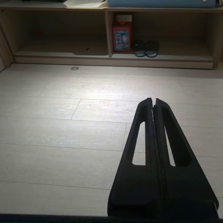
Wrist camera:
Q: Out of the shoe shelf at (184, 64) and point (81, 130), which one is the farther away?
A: the shoe shelf at (184, 64)
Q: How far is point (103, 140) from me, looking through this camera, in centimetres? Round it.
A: 103 centimetres.
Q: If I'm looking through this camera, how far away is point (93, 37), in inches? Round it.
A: 74 inches, roughly.
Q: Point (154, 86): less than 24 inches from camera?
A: no
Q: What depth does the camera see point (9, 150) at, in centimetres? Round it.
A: 105 centimetres from the camera.
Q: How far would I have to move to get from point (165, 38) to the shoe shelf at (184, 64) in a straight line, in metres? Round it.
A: Close to 0.43 metres.
